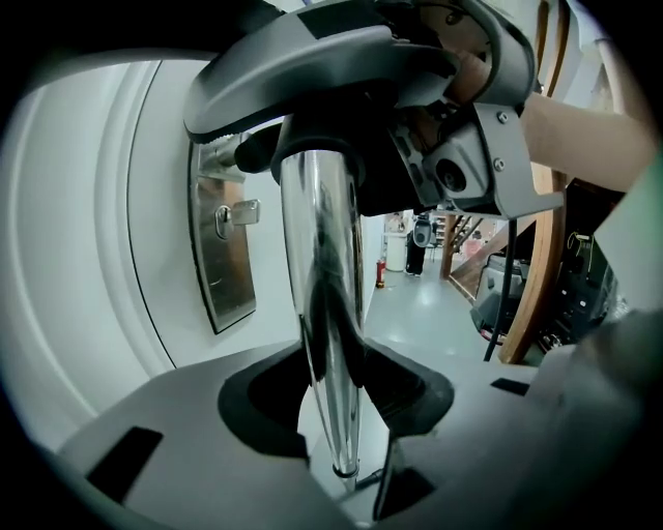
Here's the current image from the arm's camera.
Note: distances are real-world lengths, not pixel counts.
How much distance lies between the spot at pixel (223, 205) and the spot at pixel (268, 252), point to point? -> Around 107mm, point to point.
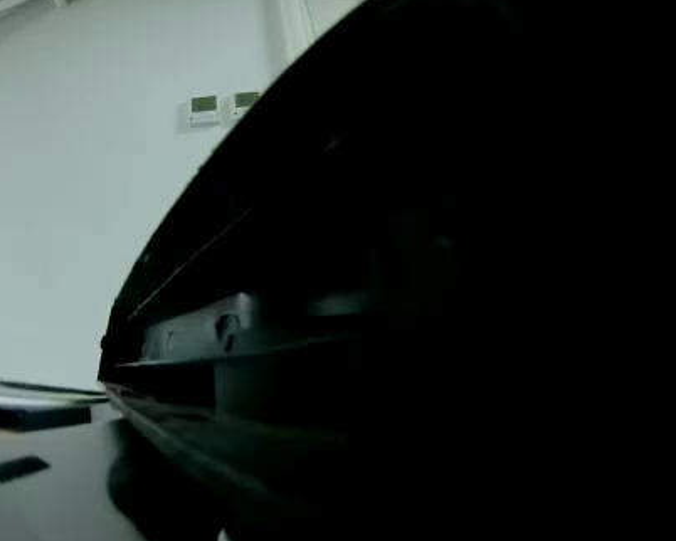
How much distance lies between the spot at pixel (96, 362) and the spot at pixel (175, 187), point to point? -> Around 431mm, point to point.
